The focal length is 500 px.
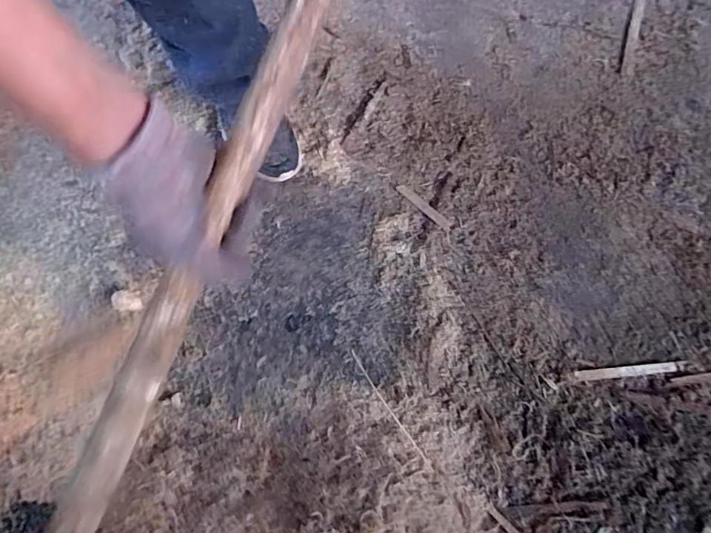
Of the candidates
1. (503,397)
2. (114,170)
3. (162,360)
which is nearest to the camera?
(114,170)

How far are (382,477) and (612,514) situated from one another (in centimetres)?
33.1

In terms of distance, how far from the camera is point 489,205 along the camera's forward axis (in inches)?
31.19

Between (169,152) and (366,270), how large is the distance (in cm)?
47.5

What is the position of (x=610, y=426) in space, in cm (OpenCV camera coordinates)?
(36.6, 23.0, 71.7)

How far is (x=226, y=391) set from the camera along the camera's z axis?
0.754m

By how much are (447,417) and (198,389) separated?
37.5 centimetres

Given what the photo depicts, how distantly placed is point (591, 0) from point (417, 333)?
2.121 feet

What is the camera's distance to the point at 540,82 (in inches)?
32.68

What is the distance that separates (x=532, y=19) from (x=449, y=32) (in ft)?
0.470

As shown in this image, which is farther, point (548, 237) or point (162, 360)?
point (548, 237)

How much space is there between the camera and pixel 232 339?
2.530 feet

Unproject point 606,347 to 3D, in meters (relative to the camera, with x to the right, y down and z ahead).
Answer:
(0.371, 0.120, 0.739)

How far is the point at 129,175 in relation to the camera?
32.0 cm

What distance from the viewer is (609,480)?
0.692 m

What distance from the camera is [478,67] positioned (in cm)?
84.2

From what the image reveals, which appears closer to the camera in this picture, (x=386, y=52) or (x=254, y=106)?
(x=254, y=106)

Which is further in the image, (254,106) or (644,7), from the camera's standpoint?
(644,7)

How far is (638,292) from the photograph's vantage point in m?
0.751

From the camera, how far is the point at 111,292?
0.785m

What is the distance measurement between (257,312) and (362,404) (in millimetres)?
216

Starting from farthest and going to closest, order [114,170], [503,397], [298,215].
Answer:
[298,215] > [503,397] > [114,170]

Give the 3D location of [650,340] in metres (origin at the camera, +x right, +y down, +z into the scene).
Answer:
(0.437, 0.109, 0.738)
